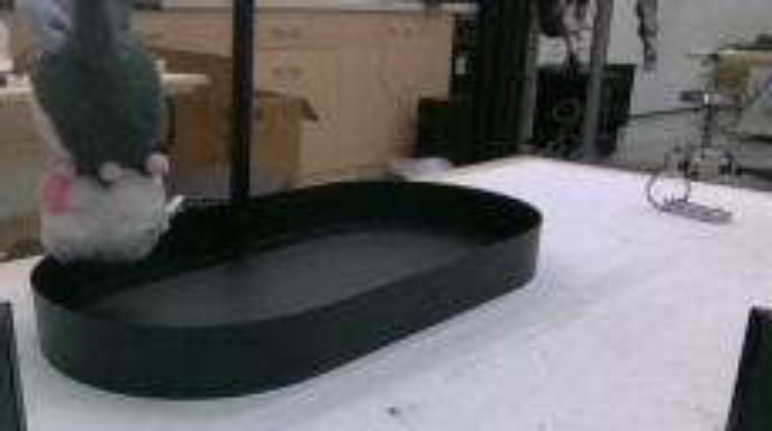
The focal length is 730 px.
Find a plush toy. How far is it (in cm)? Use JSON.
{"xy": [99, 99], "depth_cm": 30.0}
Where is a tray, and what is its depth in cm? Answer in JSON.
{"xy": [291, 277], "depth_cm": 39.4}
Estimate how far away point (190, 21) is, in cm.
264.0
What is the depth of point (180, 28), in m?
2.622
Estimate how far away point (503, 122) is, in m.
1.630
